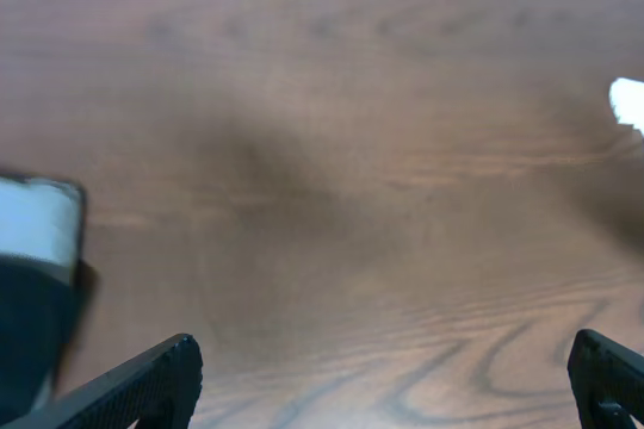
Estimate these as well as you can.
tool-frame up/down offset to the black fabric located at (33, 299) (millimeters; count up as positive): -108
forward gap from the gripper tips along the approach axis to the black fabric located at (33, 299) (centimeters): 15.4
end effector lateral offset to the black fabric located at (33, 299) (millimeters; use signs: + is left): 253
